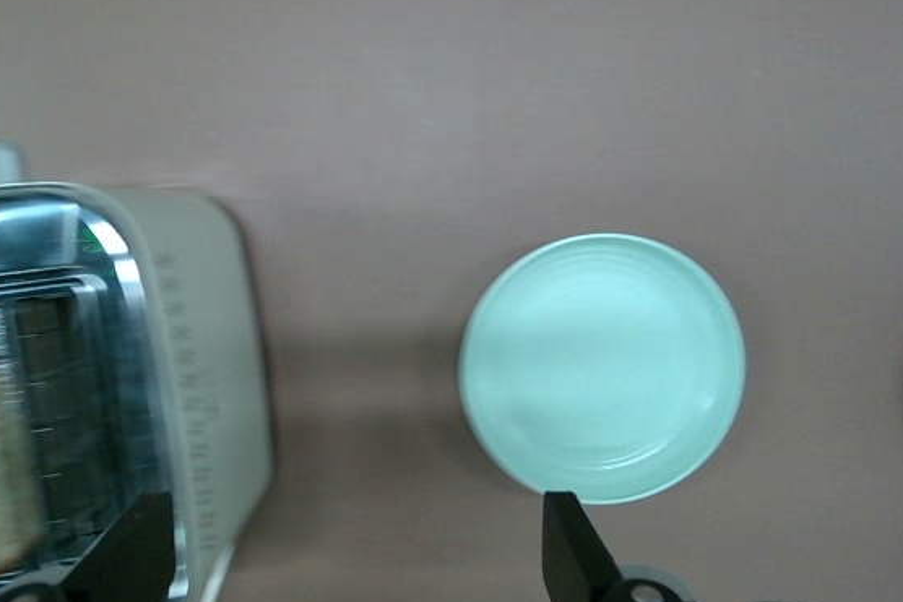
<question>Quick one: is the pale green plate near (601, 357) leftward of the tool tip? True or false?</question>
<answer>false</answer>
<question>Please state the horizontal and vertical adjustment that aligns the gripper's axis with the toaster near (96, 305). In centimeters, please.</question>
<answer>I'd say 13.6 cm to the left and 3.2 cm up.</answer>
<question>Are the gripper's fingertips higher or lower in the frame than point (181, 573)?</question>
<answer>The gripper's fingertips are higher in the frame.</answer>
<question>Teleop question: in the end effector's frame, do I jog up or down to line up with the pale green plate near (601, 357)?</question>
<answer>In gripper coordinates, pointing straight at the pale green plate near (601, 357) requires the gripper to move down.</answer>
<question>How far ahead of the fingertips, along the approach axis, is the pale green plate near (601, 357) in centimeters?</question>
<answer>Approx. 30.2 cm.</answer>
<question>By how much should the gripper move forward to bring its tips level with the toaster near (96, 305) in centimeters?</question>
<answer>14.1 cm or so.</answer>
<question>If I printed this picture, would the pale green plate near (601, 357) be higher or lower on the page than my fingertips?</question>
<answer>The pale green plate near (601, 357) is higher in the picture.</answer>
